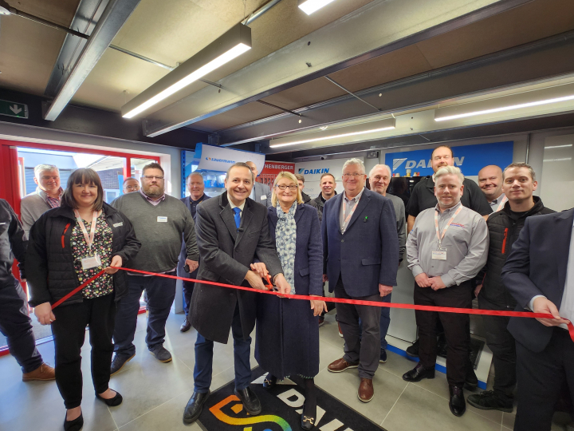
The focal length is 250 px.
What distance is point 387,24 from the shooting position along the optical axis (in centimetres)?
181

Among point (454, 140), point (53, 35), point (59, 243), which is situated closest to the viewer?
point (59, 243)

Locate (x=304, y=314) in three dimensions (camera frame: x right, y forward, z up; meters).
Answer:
(0.13, 1.89, -0.75)

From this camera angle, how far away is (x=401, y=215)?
2929 millimetres

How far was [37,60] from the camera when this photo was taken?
2.52 metres

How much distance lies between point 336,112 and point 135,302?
12.3 ft

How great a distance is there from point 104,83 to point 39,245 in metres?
2.35

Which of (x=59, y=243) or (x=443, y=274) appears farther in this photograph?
(x=443, y=274)

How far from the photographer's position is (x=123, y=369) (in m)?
2.62

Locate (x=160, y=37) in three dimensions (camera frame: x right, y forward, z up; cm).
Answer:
(-112, 222, 157)

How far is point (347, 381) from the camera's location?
97.8 inches

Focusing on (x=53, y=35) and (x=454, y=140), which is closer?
(x=53, y=35)

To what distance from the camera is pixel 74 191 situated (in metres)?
1.81

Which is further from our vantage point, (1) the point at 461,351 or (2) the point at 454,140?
(2) the point at 454,140

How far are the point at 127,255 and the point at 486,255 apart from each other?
118 inches

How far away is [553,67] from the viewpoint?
2.41m

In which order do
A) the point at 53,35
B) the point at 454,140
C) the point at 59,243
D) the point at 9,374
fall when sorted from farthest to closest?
1. the point at 454,140
2. the point at 9,374
3. the point at 53,35
4. the point at 59,243

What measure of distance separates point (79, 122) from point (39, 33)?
6.40ft

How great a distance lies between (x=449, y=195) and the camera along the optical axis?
2.18 m

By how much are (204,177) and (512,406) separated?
18.3ft

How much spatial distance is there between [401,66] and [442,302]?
2.48 metres

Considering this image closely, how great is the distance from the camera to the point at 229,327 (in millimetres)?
1856

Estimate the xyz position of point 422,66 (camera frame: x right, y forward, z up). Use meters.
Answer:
(1.51, 2.83, 1.65)
